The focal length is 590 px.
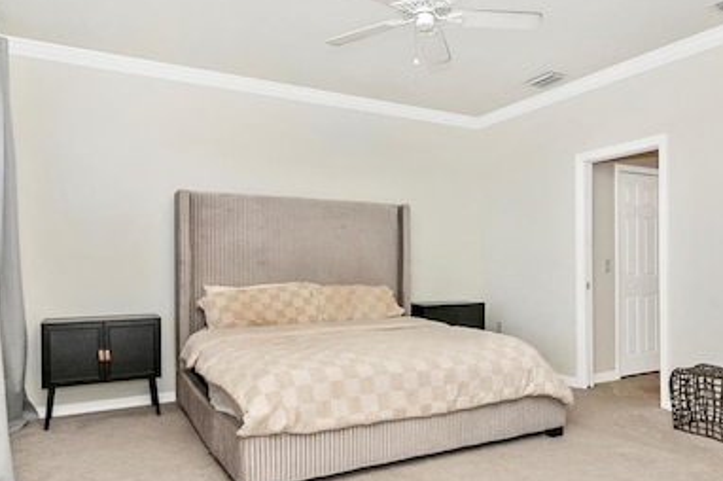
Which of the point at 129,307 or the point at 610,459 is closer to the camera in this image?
the point at 610,459

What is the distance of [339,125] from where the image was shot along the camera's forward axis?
5432mm

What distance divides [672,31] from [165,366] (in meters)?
4.35

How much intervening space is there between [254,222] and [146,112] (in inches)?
45.3

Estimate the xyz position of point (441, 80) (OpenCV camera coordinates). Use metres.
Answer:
(0.69, -1.34, 4.97)

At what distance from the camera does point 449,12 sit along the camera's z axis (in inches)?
110

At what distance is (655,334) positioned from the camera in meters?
5.60

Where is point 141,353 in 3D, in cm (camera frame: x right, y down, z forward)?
(-151, 78, 411)

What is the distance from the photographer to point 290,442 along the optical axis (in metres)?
2.70

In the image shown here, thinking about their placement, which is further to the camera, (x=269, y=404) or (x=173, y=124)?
(x=173, y=124)

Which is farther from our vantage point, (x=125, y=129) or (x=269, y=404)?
(x=125, y=129)

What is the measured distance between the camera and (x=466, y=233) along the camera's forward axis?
6046 mm

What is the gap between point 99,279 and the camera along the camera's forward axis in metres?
4.44

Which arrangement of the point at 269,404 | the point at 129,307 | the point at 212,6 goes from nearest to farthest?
the point at 269,404
the point at 212,6
the point at 129,307

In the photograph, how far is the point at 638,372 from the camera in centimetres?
545

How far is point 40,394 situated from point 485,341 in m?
3.15

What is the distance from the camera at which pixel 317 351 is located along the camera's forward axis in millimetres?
3150

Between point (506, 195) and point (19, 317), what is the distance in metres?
4.16

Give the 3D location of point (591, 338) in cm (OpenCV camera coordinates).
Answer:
(202, 86, 497)

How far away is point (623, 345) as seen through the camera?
5.34 m

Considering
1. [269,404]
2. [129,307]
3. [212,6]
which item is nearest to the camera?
[269,404]

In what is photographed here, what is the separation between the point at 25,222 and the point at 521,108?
4.21 meters

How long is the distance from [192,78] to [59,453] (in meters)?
2.87
